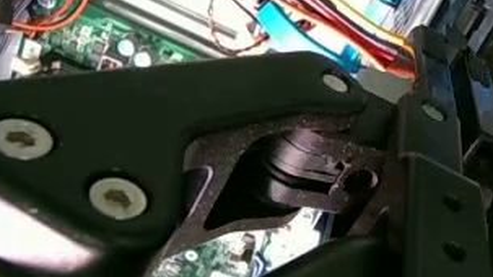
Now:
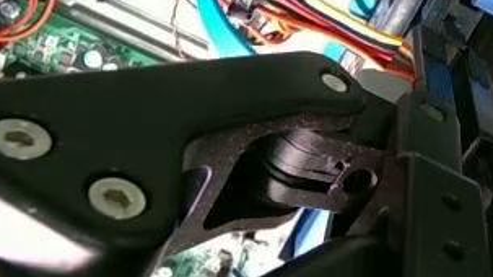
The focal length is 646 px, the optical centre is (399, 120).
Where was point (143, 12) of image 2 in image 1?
[174, 3]
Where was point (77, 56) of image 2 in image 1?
[110, 45]
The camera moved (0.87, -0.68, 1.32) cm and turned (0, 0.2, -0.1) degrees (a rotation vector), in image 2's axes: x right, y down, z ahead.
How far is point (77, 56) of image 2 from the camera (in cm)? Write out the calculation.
Match in image 1: (110, 45)
Lens distortion: small
Without the rotation = (110, 45) rotated by (0, -0.2, 0.1) degrees = (107, 44)
Disparity in x = 107 - 77 = 30 px
Pixels from centre = 107 - 399 = -292 px
Depth = (focal length × move right - pixels from centre × move ahead) / disparity = (646 × 0.87 - (-292) × 1.32) / 30 = (562.02 - (-385.44)) / 30 = 947.46 / 30 = 31.6 cm
